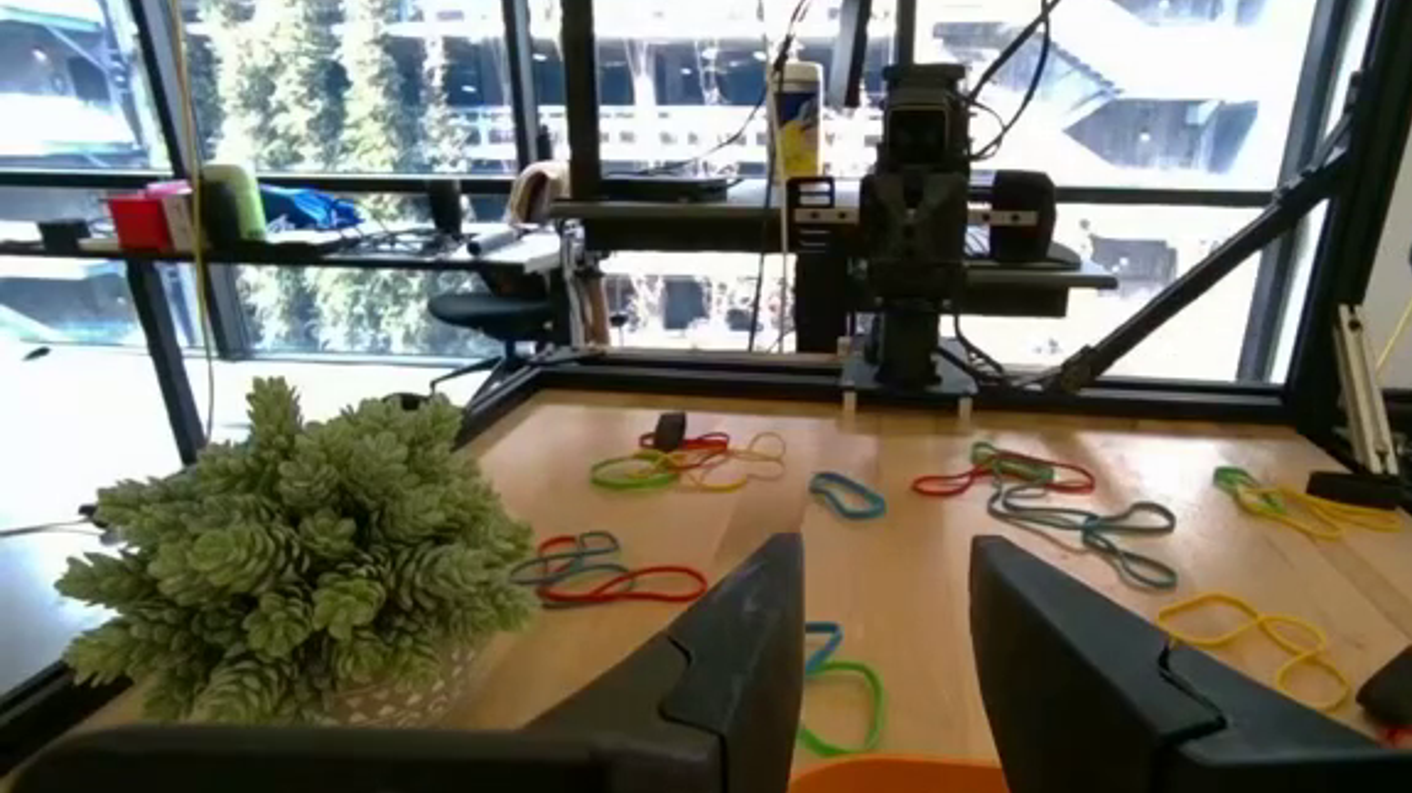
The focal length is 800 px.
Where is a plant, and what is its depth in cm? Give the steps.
Position in the image: (325, 548)
Edges: (206, 449), (356, 686)
Apparent size = sqrt((356 - 206)**2 + (686 - 449)**2) = 280 px
Physical size ~ 10.2 cm
Depth = focal length * physical size / apparent size = 800 * 10.2 / 280 = 29.1 cm
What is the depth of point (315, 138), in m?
2.880
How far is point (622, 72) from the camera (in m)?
2.643
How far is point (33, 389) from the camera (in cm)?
324.9
